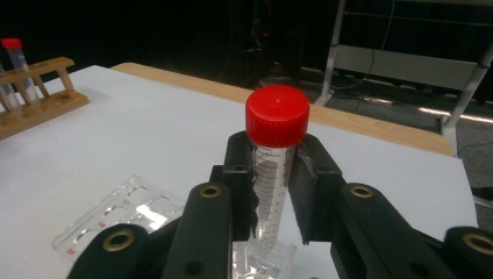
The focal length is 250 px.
What's the grasp width for the red cap at (278, 104) in m? Use a full sentence.
The estimated width of the red cap at (278, 104) is 0.016 metres.
When you look at this photo, can you tell me which of the two, the red cap at (278, 104) or the wooden rack at (62, 101), is positioned farther away from the camera that took it? Use a full sentence.
Of the red cap at (278, 104) and the wooden rack at (62, 101), the one farther from the camera is the wooden rack.
